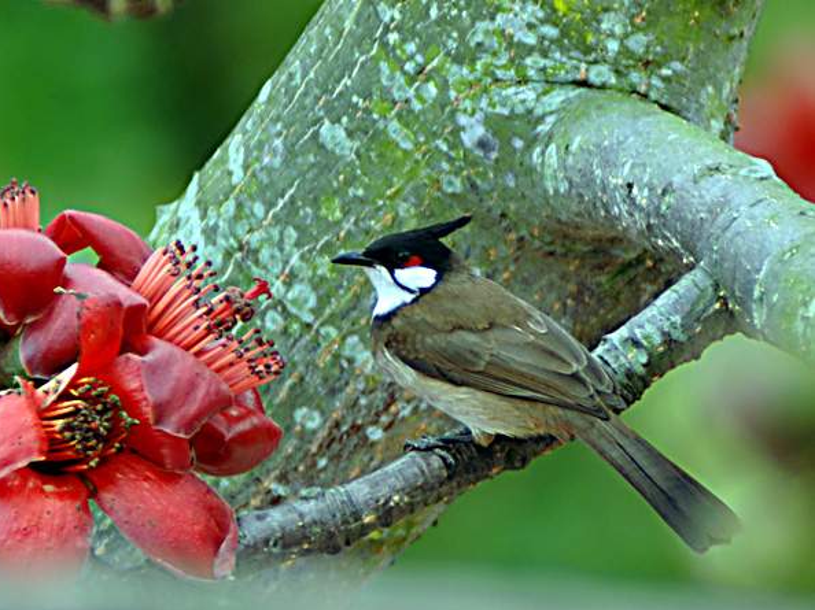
Find the depth of the red flower @ (x=98, y=458).
73.2 cm.
How far does the bird lie from the point of view of this shot?
104.9 cm.
please estimate depth for the tree branch @ (x=474, y=462)
86.5 cm.
Checking: how far is pixel (x=59, y=389) from my camera right now?
72.3 cm.
From where this photo was taken, how far away is pixel (x=180, y=513)?
72.6 cm.
Give me the range from the camera to pixel (x=280, y=546).
78.3 cm.
Compute the norm of the vector from the red flower @ (x=98, y=458) to the tree branch @ (x=474, y=462).
18.7 cm.
